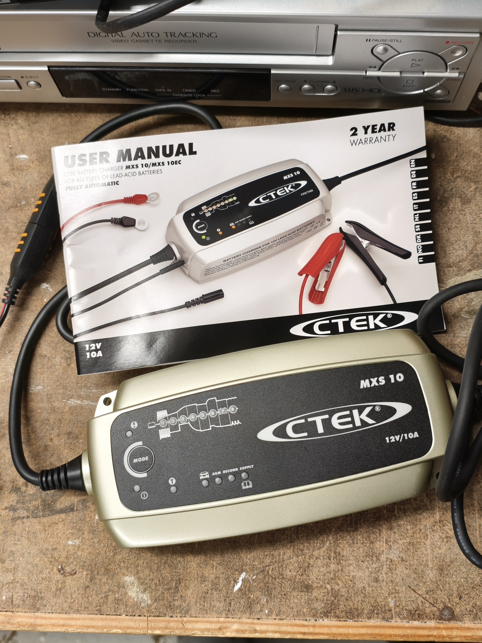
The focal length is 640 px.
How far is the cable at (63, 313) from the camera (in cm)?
36.3
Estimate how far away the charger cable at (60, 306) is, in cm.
36.3
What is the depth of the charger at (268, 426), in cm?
33.7
